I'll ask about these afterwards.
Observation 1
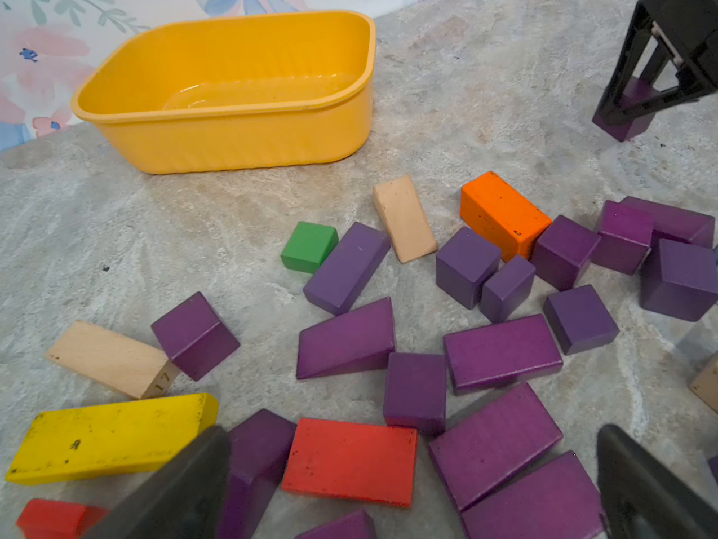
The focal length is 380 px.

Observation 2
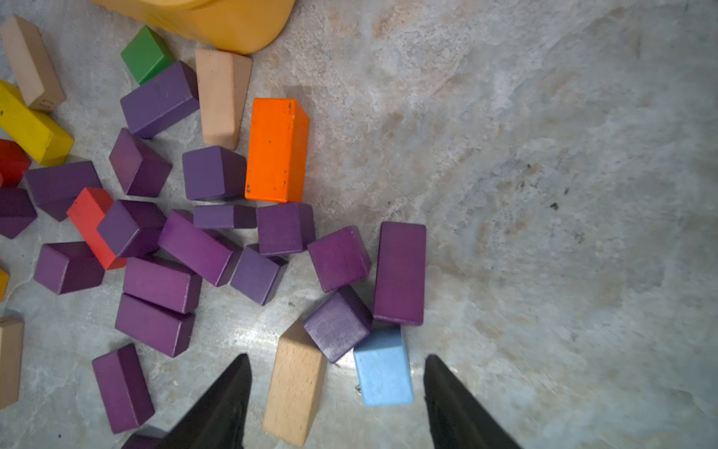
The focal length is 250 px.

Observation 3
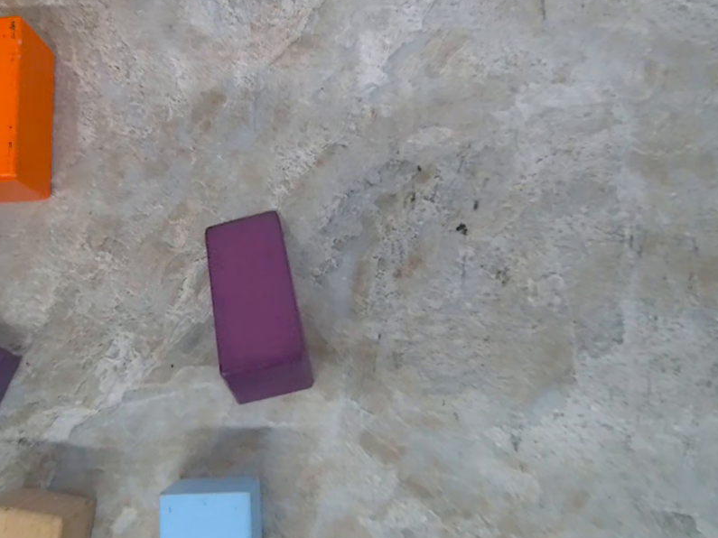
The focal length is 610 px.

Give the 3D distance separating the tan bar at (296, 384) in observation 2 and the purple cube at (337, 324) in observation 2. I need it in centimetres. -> Roughly 4.8 centimetres
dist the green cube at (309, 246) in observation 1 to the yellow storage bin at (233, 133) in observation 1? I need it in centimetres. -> Roughly 11.3 centimetres
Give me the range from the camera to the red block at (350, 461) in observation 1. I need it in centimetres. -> Roughly 17.6 centimetres
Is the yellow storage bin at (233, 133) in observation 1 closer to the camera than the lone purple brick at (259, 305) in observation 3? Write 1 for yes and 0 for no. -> 0
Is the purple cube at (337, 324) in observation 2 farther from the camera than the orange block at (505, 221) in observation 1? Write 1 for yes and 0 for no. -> 0
